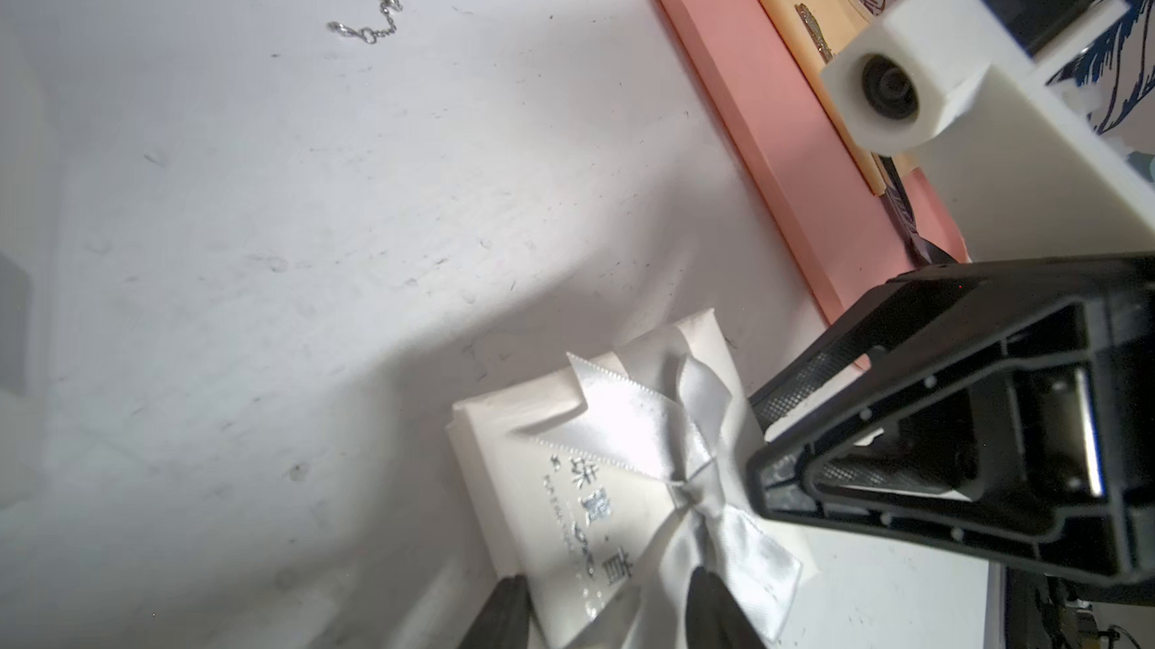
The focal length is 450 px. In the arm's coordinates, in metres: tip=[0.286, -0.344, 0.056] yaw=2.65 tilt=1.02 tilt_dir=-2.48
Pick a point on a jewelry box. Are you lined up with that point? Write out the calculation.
Jewelry box: pixel (596, 483)
Going straight down, the gripper lands at: (607, 593)
Error right in the image ≈ -0.005 m
Error up in the image ≈ 0.021 m
Image right, in the arm's axes = (cos(yaw), sin(yaw)) = (cos(2.65), sin(2.65)) = (-0.882, 0.472)
Image up, in the arm's axes = (-sin(yaw), cos(yaw)) = (-0.472, -0.882)
Move = error right × image right + error up × image up = -0.005 × (-0.882, 0.472) + 0.021 × (-0.472, -0.882) = (-0.006, -0.021) m
Target = tip + move = (0.286, -0.344) + (-0.006, -0.021) = (0.280, -0.365) m
Distance to move = √((-0.006)² + (-0.021)²) = 0.022 m
Lined up (within 0.02 m)? 0.022 ≥ 0.02, so no
